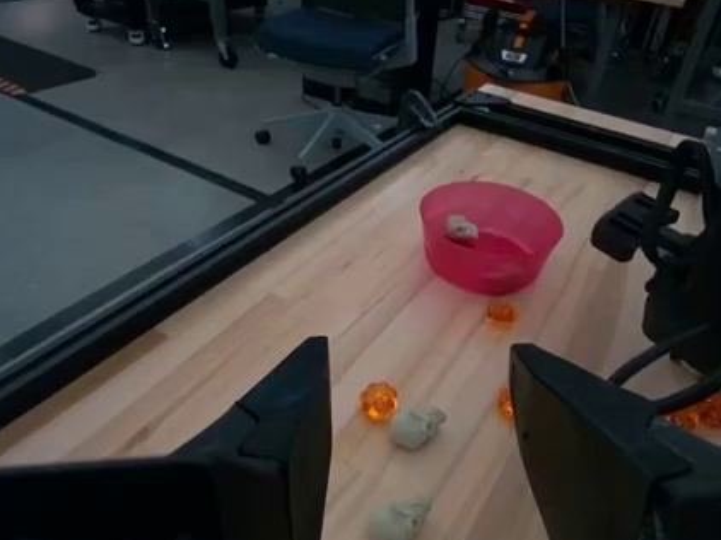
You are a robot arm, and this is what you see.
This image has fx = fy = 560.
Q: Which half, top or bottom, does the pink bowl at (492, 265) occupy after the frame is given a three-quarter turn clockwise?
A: Top.
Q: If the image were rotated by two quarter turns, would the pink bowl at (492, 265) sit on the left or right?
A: Left.
